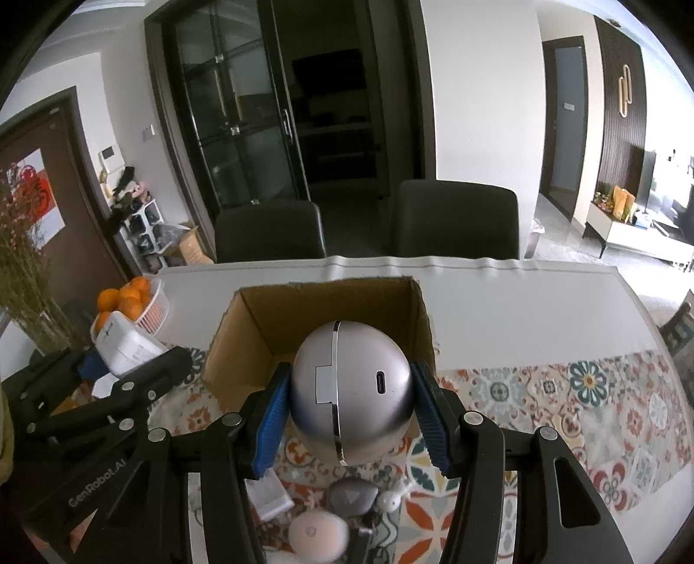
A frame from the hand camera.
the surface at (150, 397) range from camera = 3.7 inches
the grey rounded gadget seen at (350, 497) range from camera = 9.4 inches
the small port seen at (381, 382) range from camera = 3.7 inches
